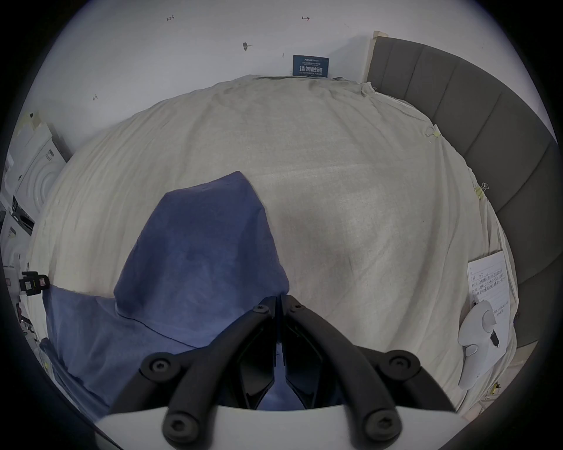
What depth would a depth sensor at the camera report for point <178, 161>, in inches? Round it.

9

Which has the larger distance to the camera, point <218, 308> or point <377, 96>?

point <377, 96>

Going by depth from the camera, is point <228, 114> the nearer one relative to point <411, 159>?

no

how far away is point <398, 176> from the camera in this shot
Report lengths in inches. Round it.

8

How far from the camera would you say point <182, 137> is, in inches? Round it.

11

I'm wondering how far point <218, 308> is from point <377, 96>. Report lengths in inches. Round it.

27

